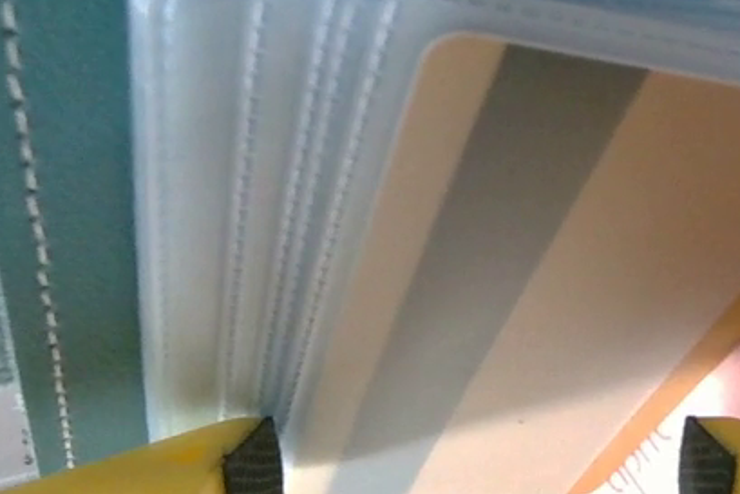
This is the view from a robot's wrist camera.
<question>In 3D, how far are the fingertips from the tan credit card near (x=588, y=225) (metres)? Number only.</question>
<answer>0.036</answer>
